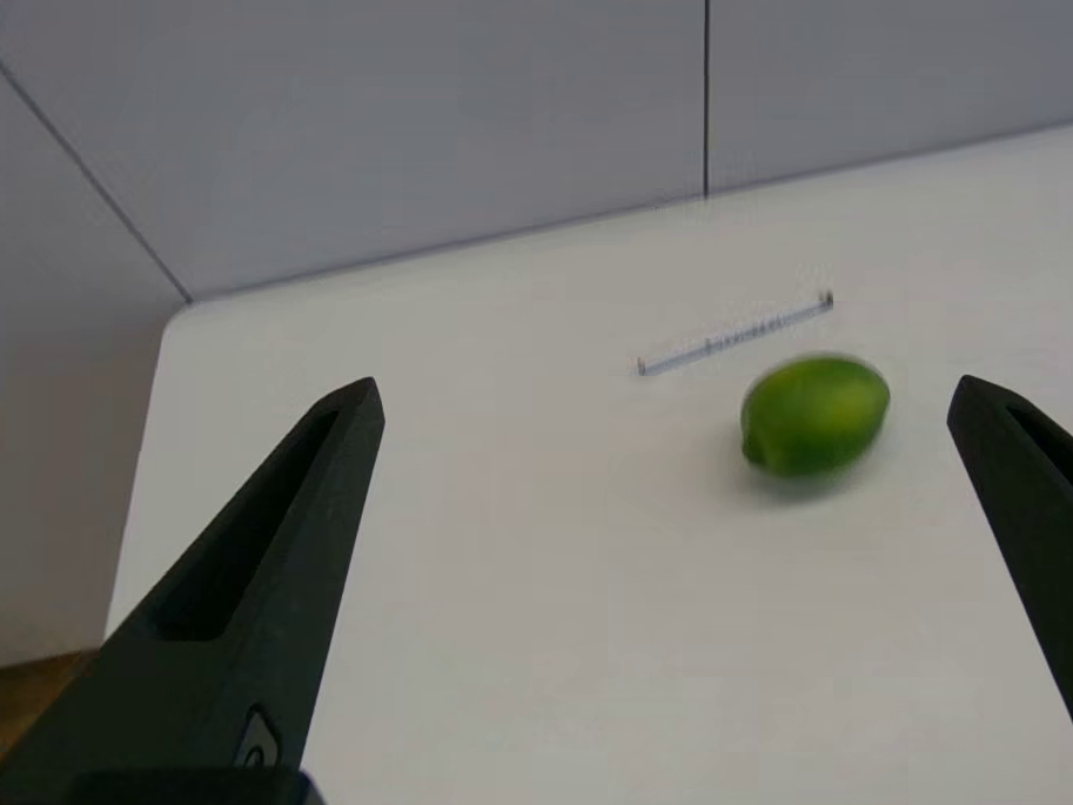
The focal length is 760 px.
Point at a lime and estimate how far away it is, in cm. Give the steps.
Pixel: (819, 401)
Edges: (740, 420), (885, 410)
Size in the image = sqrt((885 - 740)**2 + (420 - 410)**2) = 145 px
Actual size ~ 7.6 cm
Depth = focal length * actual size / size in the image = 760 * 7.6 / 145 = 39.8 cm
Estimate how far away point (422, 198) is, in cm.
53.3
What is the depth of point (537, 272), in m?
0.56
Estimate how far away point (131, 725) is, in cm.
6.4
